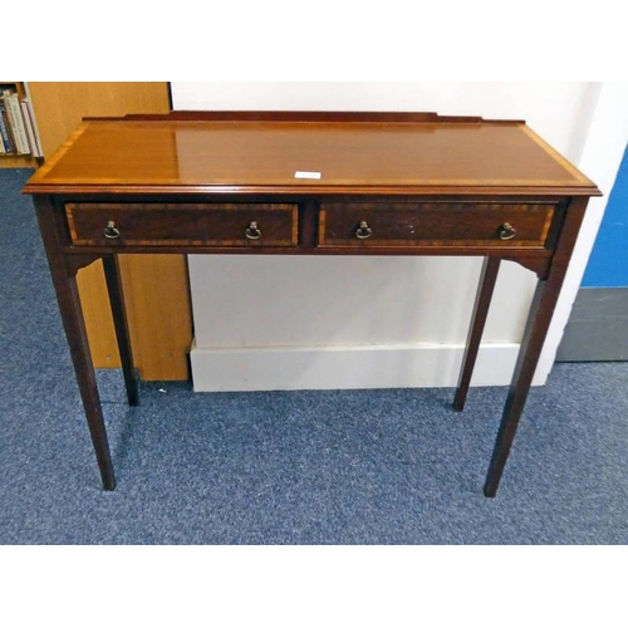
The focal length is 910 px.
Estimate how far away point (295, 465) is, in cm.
202.7
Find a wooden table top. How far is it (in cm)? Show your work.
Position in the image: (310, 153)
Endpoints: (54, 158), (592, 184)
Span in pixels = sqrt((592 - 54)^2 + (184 - 158)^2) = 539 px
True span: about 102.5 cm
Distance from the camera = focal length * true span / span in pixels = 910 * 102.5 / 539 = 173.1 cm
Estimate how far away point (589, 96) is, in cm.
193.4
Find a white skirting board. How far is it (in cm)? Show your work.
Position in the image: (347, 368)
Endpoints: (194, 371), (543, 373)
Span in pixels = sqrt((543 - 194)^2 + (373 - 371)^2) = 349 px
True span: about 85.2 cm
Distance from the camera = focal length * true span / span in pixels = 910 * 85.2 / 349 = 222.2 cm
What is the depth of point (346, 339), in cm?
218.8
